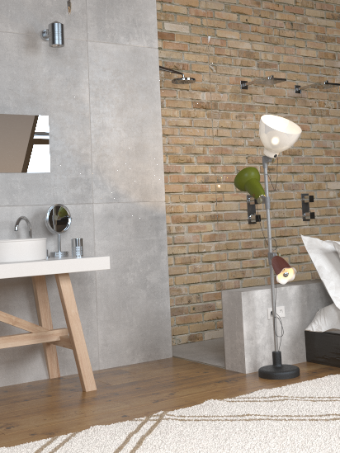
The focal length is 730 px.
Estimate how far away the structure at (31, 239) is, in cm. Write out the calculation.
Endpoints: (20, 216), (44, 259)
Real size ≈ 30.7 cm
Size in the image = √((44 − 20)² + (259 − 216)²) = 49 px
Distance from the camera = focal length × real size / size in the image = 730 × 30.7 / 49 = 457.4 cm
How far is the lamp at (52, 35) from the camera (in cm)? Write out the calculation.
Endpoints: (53, 21), (53, 47)
Real size ≈ 16.9 cm
Size in the image = 47 − 21 = 26 px
Distance from the camera = focal length × real size / size in the image = 730 × 16.9 / 26 = 474.5 cm
